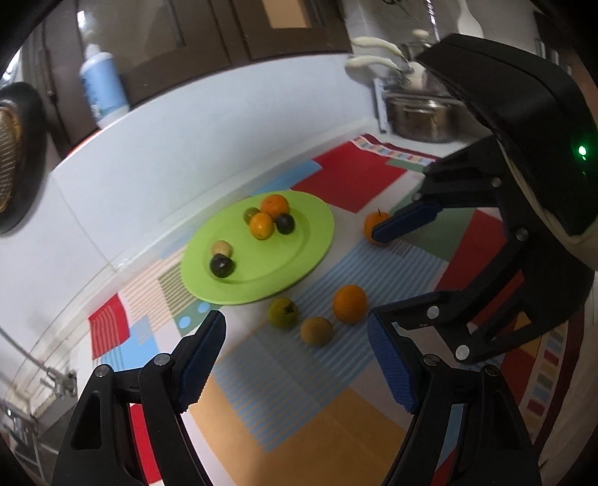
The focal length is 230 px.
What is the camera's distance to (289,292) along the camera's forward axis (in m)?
0.241

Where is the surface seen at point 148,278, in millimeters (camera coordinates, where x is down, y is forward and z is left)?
(39, 309, 234)

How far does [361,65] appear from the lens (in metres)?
0.387

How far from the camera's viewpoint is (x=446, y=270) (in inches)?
8.17

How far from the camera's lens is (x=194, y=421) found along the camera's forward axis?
15.4cm

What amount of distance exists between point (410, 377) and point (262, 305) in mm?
190

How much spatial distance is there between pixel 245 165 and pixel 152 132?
180 millimetres

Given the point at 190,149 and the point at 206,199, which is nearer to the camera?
the point at 190,149

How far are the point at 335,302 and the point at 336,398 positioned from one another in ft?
0.268

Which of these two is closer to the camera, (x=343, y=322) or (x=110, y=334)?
(x=343, y=322)

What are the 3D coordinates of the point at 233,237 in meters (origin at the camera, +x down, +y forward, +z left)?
(-0.024, 0.332, 0.093)

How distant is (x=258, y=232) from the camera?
29.8 centimetres

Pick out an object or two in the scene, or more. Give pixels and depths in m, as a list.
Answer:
- mat (299, 419): 0.145 m

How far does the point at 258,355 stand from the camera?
0.196 metres

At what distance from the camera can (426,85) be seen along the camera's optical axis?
0.369 meters

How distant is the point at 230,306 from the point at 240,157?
0.265m

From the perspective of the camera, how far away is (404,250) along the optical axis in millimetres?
244

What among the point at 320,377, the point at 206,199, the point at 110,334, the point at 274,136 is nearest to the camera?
the point at 320,377
